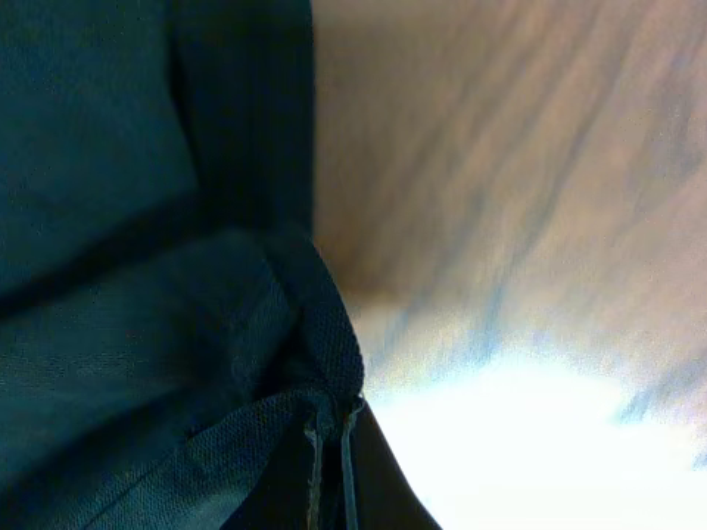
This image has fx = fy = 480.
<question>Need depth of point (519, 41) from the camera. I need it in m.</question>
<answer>The camera is 0.135 m from point (519, 41).</answer>
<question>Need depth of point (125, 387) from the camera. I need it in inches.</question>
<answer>About 6.0 in.</answer>
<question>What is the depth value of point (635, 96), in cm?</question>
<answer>Point (635, 96) sits about 13.3 cm away.</answer>
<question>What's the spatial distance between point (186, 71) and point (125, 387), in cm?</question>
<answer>Roughly 10.1 cm in a straight line.</answer>
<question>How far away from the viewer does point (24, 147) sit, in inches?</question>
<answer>That's 5.8 in.</answer>
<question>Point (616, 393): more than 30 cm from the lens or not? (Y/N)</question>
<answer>N.</answer>
